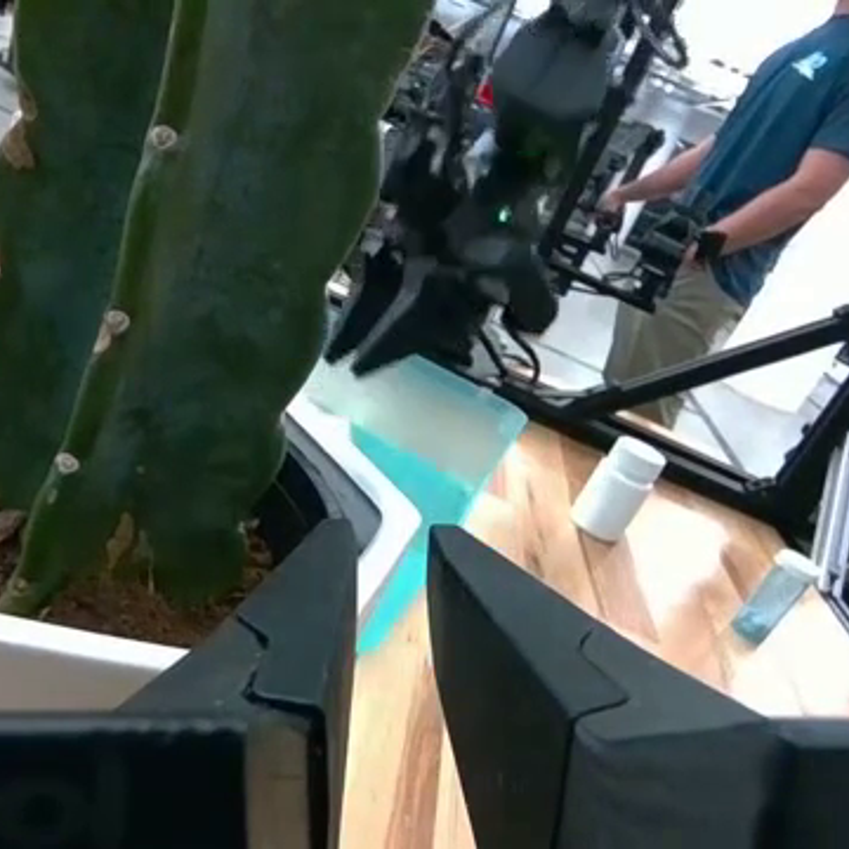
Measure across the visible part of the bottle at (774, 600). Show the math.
Actual size ~ 6.9 cm
Endpoints: (747, 641), (804, 557)
Size in pixels = sqrt((804 - 747)**2 + (641 - 557)**2) = 102 px
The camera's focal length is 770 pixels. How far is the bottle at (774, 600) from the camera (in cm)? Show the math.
Depth = focal length * actual size / size in pixels = 770 * 6.9 / 102 = 52.1 cm
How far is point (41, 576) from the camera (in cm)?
15.1
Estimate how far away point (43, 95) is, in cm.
13.2
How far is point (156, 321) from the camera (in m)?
0.137
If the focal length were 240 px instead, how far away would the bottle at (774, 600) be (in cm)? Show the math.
Depth = focal length * actual size / size in pixels = 240 * 6.9 / 102 = 16.2 cm
